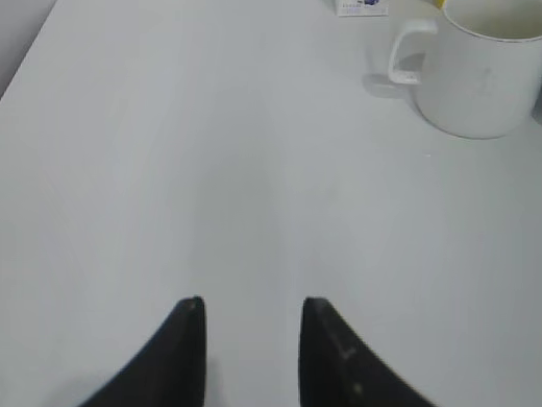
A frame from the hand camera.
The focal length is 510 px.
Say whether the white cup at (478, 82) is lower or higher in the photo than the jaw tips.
higher
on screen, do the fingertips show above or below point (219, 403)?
above
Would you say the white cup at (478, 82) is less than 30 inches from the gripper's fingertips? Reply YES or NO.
YES
